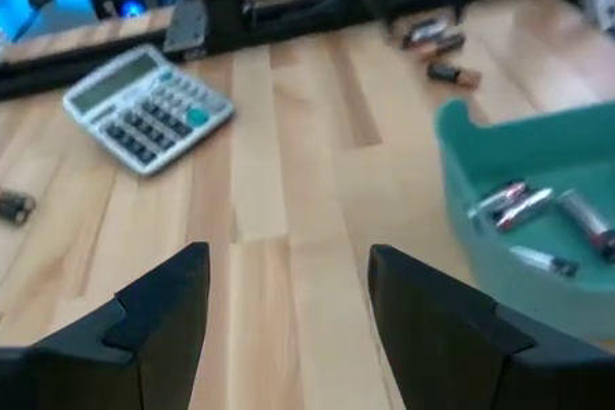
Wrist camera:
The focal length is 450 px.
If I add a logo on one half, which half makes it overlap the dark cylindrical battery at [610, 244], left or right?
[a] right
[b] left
[a]
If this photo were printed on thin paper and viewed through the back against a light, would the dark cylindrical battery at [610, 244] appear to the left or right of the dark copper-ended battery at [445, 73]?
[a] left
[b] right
[a]
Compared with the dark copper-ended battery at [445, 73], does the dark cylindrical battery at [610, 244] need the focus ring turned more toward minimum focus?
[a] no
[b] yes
[b]
